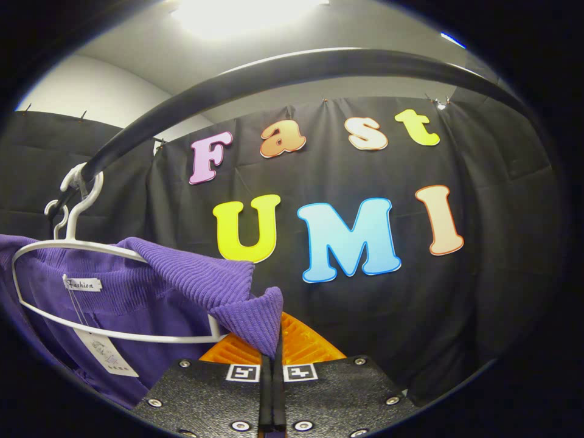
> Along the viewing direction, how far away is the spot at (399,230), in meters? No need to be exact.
0.60 meters
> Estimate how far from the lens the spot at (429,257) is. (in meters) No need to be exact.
0.55 meters
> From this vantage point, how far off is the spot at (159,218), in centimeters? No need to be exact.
82 centimeters
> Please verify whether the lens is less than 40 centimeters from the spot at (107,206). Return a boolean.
false
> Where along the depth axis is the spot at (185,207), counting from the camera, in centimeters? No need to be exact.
84 centimeters
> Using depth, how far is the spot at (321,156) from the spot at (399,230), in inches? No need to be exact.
18 inches
